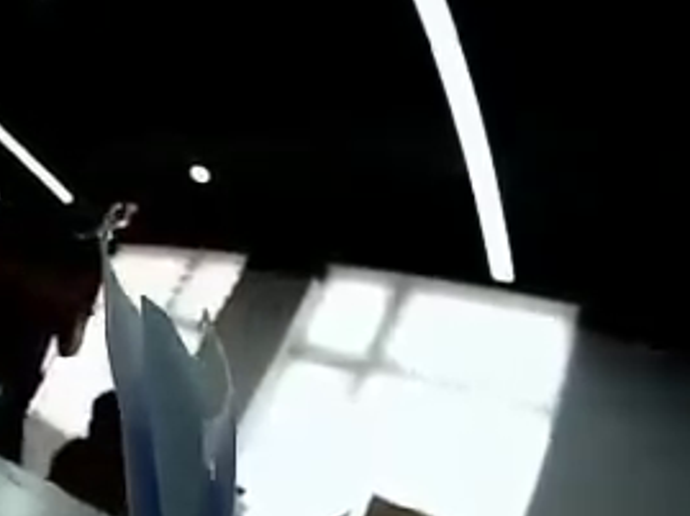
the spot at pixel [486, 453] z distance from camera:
2.53 meters
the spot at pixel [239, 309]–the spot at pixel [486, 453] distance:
1.98 meters
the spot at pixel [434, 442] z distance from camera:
2.65 meters
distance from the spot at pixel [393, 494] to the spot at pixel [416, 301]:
1.22 meters
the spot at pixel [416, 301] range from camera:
3.32 meters
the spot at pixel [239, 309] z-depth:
3.73 meters
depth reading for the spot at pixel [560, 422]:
2.52 meters
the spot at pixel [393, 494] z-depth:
2.52 meters
